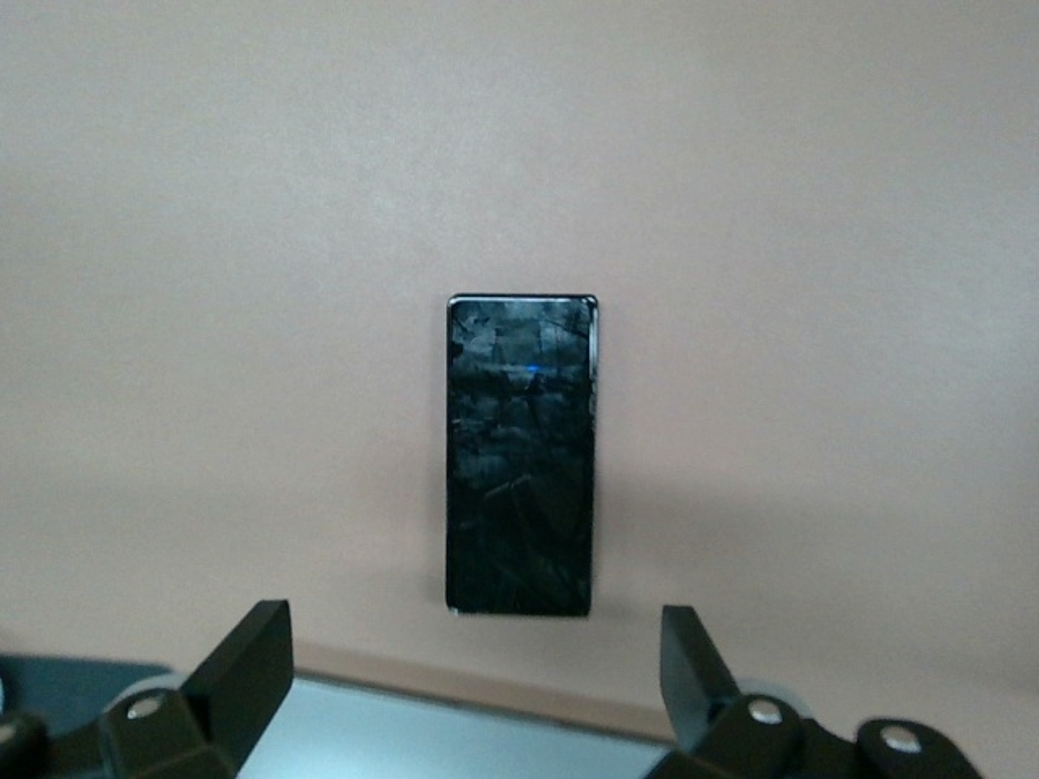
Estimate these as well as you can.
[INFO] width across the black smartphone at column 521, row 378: 3 inches
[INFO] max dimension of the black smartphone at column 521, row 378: 6 inches
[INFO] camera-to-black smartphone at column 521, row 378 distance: 12 inches
